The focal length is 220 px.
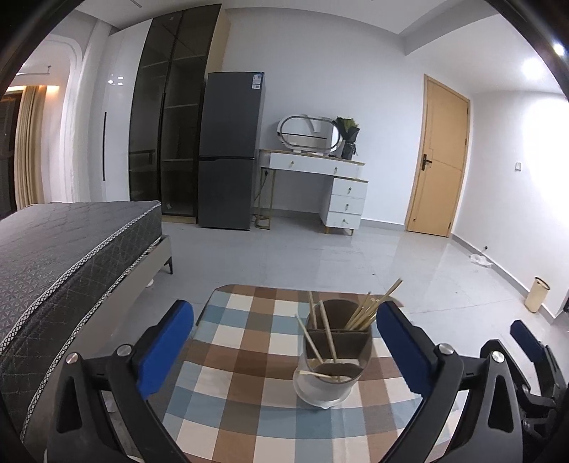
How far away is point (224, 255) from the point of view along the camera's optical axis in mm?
1498

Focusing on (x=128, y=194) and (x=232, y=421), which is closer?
(x=232, y=421)

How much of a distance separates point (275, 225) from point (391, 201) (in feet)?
4.818

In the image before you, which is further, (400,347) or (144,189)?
(144,189)

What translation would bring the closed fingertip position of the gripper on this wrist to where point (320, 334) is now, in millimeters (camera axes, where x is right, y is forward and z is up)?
(55, 181, -104)

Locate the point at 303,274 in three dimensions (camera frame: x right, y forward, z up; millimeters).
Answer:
(123, 1409, -202)

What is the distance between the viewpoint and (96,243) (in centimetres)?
56.8

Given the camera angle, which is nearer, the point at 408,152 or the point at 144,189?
the point at 144,189

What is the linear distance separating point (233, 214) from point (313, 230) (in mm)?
788

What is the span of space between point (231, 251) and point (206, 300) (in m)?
0.566

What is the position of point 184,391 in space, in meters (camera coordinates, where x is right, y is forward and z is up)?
(-0.183, 0.304, -0.273)

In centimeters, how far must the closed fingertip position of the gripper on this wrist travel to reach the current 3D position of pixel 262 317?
43.1

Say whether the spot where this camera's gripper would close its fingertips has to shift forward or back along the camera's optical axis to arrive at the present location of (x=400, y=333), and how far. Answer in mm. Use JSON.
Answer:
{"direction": "back", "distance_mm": 56}

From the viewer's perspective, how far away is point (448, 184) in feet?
7.616

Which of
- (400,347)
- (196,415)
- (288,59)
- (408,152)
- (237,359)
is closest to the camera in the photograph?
(400,347)

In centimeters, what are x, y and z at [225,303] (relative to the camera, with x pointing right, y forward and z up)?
(-15.5, 55.6, -16.2)

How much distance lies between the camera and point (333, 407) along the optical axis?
312 millimetres

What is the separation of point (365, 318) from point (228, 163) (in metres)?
1.671

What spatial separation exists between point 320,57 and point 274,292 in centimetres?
242.5

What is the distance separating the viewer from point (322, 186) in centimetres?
233.0

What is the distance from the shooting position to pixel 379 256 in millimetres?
1768

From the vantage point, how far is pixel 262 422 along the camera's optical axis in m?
0.277

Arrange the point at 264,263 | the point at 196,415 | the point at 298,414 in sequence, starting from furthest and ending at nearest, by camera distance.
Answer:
the point at 264,263 → the point at 298,414 → the point at 196,415

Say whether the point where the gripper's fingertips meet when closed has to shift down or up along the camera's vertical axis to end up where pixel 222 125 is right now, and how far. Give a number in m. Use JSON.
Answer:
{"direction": "up", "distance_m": 0.977}

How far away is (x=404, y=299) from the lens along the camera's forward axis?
4.013 feet

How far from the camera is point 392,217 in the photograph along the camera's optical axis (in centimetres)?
252.2

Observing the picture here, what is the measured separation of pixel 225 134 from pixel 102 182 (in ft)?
5.015
